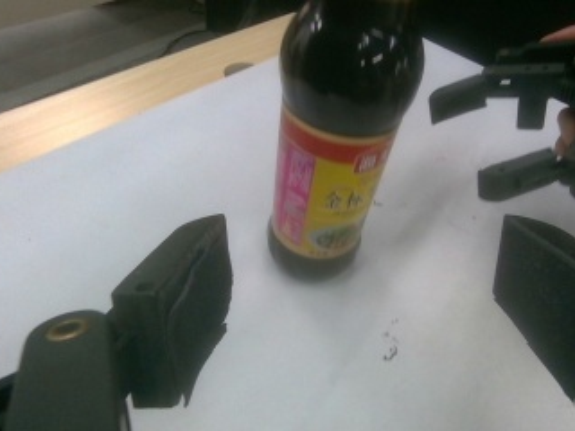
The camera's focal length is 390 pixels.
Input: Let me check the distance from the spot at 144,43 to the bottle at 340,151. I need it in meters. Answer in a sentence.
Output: The actual distance between the spot at 144,43 and the bottle at 340,151 is close to 1.856 m.
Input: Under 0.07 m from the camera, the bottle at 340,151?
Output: No
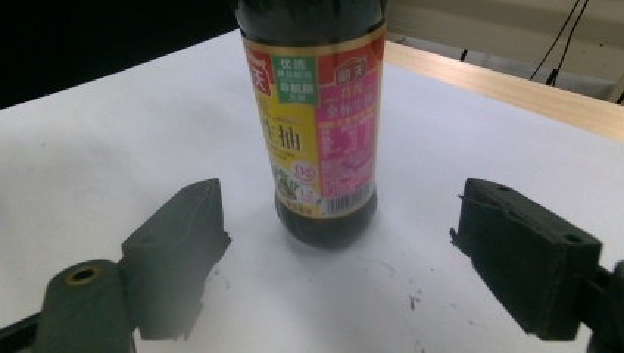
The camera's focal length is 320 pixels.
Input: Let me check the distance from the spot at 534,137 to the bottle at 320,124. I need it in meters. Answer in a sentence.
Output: The actual distance between the spot at 534,137 and the bottle at 320,124 is close to 0.232 m.
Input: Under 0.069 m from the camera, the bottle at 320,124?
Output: No
